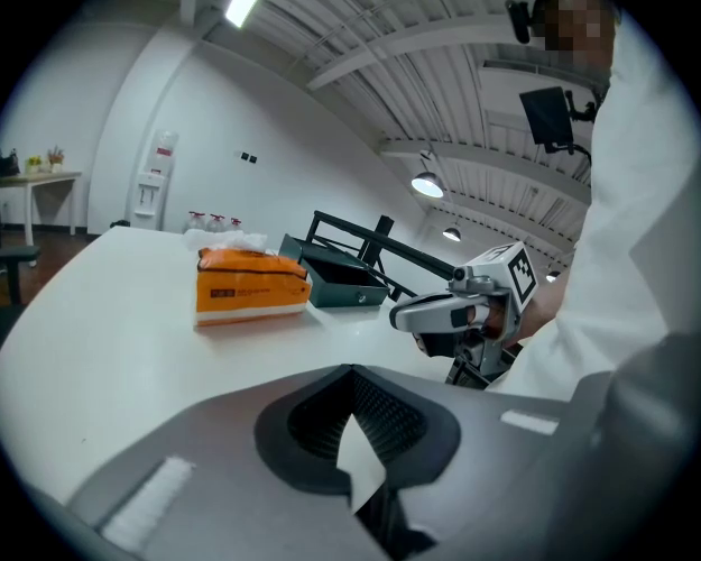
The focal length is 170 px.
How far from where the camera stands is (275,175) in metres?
2.134

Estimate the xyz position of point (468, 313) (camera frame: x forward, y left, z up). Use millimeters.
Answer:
(159, -126, -35)

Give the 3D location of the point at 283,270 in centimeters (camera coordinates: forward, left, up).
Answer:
(21.9, 9.1, 1.3)

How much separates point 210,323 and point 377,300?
37.3 centimetres

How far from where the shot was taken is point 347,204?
308.6 centimetres

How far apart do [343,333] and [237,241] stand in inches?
8.46

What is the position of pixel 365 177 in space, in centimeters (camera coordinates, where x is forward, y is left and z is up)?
(304.6, -29.1, 203.7)

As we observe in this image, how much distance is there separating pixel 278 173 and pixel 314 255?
2505 millimetres

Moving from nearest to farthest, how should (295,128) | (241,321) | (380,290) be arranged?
(241,321), (380,290), (295,128)

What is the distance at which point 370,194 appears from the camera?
3297 mm

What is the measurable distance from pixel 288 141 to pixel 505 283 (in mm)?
2970

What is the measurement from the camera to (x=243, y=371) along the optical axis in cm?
14.2

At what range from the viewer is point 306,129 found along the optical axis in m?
2.052

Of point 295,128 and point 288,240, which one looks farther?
point 295,128

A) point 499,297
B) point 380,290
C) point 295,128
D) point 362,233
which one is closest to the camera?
point 499,297

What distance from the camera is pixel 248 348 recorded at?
0.171 meters

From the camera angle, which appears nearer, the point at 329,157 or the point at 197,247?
the point at 197,247

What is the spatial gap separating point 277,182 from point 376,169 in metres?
2.032

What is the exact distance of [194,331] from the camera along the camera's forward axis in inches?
5.85

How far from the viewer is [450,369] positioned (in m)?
0.281

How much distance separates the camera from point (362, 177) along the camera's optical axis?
3019mm

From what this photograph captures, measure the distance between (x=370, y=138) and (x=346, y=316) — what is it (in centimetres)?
372.2

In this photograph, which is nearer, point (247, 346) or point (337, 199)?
point (247, 346)
